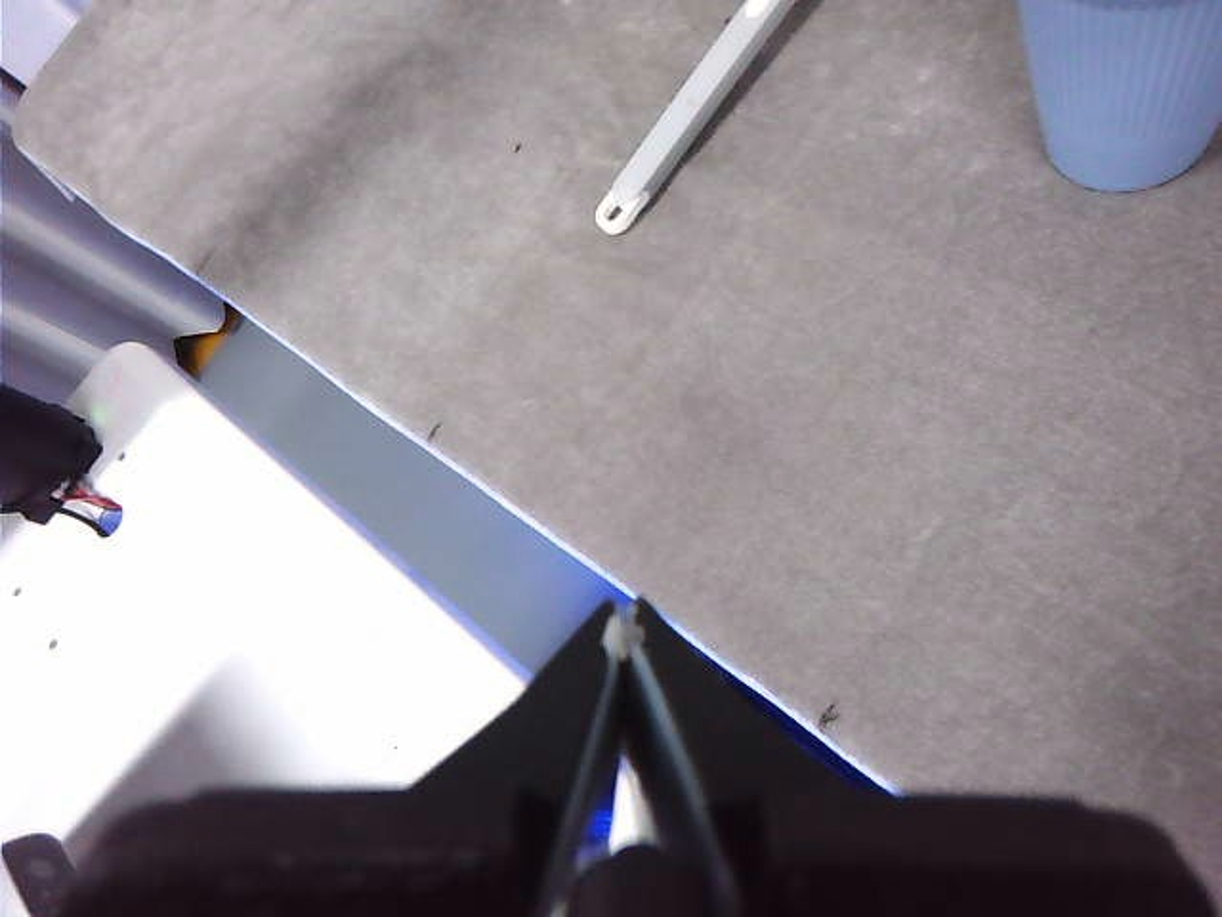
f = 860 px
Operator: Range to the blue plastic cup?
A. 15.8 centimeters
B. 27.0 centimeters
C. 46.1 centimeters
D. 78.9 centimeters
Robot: B
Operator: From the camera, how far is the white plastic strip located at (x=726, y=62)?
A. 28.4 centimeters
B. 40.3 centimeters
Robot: B
